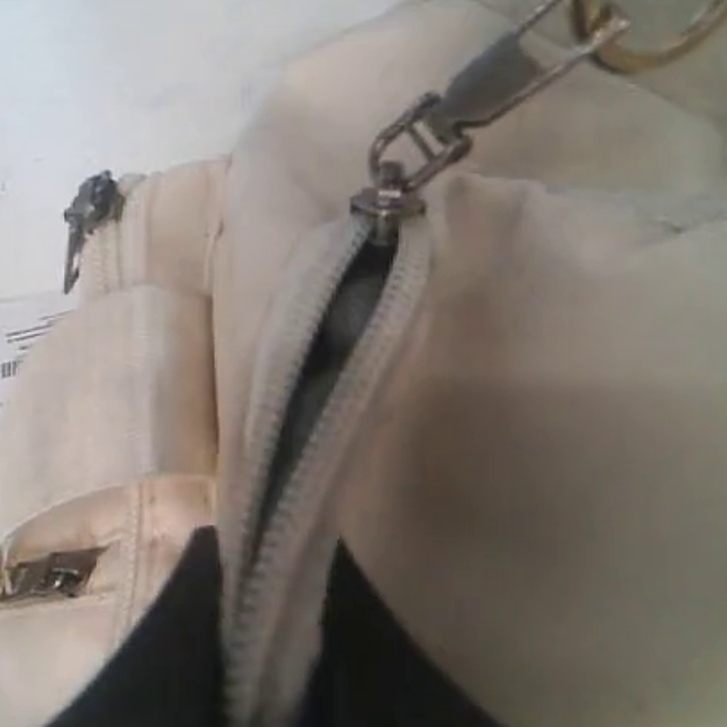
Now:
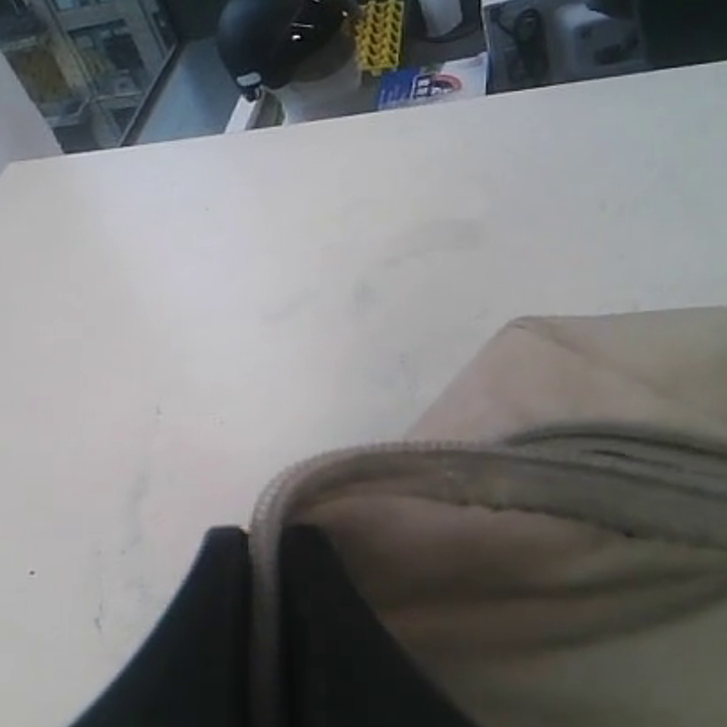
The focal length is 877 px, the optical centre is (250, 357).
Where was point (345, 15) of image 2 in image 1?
out of view
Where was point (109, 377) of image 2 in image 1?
out of view
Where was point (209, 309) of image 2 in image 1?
[67, 90]
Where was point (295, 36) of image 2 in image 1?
out of view
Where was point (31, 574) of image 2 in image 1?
out of view
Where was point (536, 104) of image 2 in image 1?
out of view
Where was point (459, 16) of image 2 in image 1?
out of view
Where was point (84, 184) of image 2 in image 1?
out of view
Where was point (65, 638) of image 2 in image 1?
out of view
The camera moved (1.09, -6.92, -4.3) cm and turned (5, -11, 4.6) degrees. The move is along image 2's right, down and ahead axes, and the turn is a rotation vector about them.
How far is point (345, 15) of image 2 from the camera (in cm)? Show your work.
In image 1: out of view, so can't triangulate
Estimated depth ≈ 190.5 cm
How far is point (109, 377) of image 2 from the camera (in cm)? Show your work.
In image 1: out of view, so can't triangulate
Estimated depth ≈ 54.3 cm
